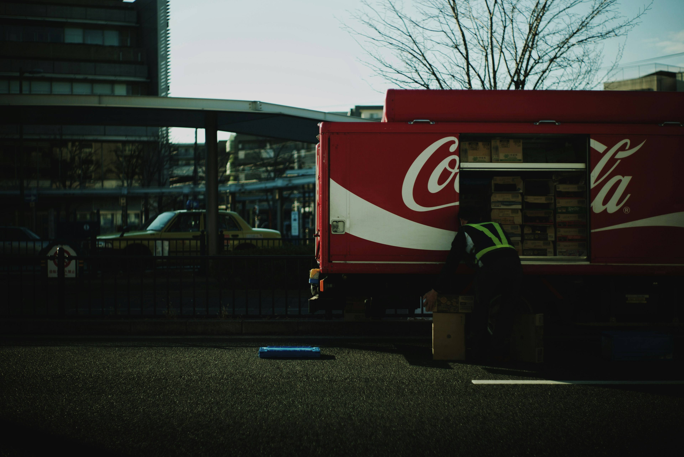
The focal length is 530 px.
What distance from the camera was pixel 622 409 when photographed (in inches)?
168

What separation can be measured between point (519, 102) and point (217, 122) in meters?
10.3

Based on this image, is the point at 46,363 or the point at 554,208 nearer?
the point at 46,363

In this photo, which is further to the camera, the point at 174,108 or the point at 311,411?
the point at 174,108

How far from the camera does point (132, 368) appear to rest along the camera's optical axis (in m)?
5.64

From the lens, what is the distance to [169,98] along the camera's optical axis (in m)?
12.5

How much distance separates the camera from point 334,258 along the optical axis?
6348 mm

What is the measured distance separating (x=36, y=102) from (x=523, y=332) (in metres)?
11.7

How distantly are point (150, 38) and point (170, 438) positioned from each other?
48.5 meters

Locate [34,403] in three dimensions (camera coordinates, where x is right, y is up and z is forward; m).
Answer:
(-2.57, -1.47, 4.42)

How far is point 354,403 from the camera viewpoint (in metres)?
4.45

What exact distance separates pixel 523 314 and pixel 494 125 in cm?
224

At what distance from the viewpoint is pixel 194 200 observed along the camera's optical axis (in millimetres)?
33406

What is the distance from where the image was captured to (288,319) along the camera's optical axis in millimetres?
7883

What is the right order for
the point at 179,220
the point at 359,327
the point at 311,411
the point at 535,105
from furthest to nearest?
1. the point at 179,220
2. the point at 359,327
3. the point at 535,105
4. the point at 311,411

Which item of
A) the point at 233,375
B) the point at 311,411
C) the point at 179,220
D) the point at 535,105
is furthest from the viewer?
the point at 179,220

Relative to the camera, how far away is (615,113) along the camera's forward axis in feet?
21.2

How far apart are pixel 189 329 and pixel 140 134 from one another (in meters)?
38.8

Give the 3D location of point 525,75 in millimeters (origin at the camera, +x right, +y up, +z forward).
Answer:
(4794, 4005, 13820)

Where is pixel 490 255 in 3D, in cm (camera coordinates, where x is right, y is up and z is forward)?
(162, -30, 578)

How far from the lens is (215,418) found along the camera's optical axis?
4074mm

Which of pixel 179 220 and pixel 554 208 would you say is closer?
pixel 554 208

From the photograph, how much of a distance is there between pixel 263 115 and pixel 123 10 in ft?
133
